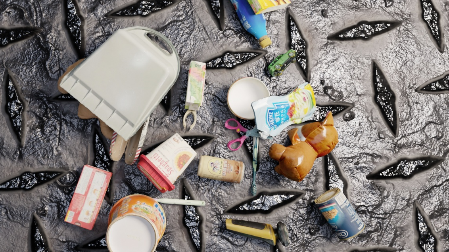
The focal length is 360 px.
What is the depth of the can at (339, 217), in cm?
93.9
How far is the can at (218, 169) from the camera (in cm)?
95.1
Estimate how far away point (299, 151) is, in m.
0.881
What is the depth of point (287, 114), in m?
0.931
